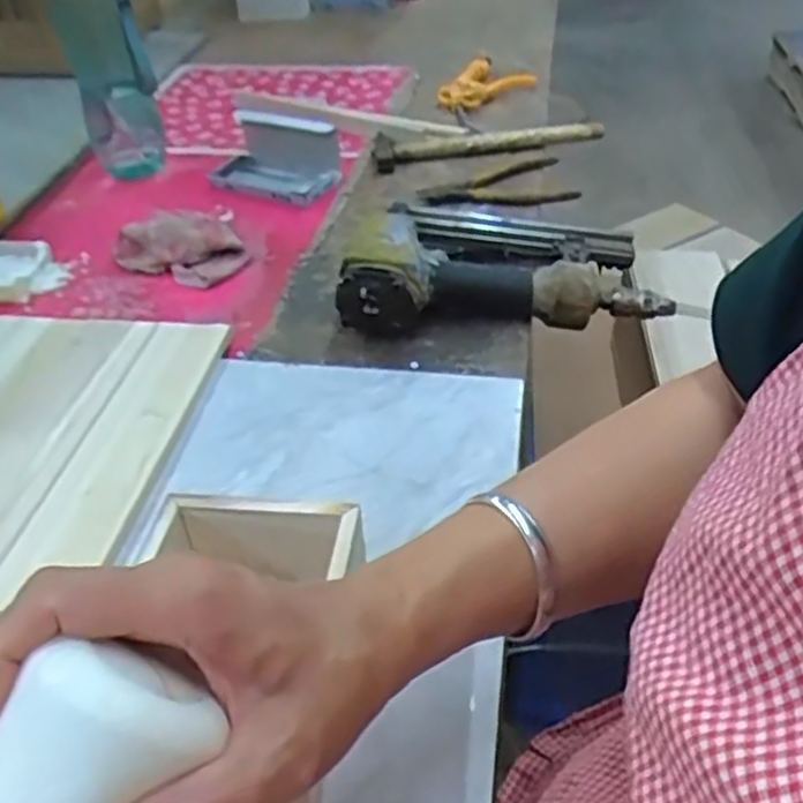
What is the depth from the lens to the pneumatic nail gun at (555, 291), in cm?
66.3
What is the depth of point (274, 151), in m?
0.81
